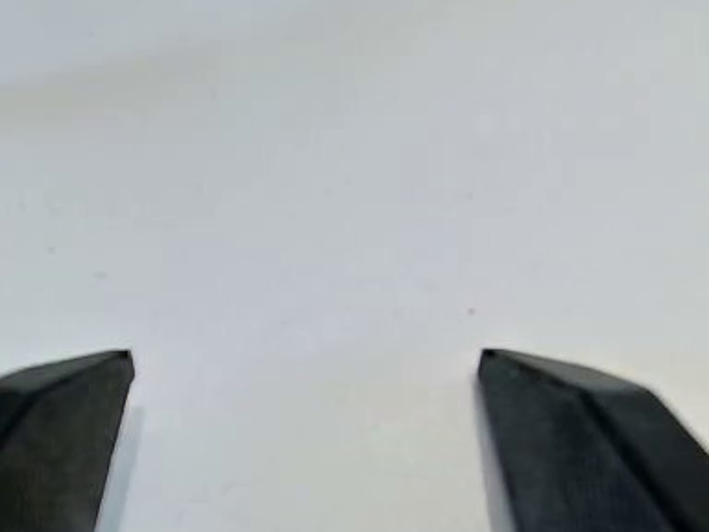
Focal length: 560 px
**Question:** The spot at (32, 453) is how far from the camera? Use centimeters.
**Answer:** 6.3

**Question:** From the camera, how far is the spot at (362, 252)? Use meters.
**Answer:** 0.129

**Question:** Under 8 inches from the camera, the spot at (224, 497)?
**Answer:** Yes

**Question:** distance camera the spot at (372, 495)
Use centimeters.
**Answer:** 9.1

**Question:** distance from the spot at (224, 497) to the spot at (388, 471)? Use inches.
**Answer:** 1.1

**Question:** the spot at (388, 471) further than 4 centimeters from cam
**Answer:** Yes

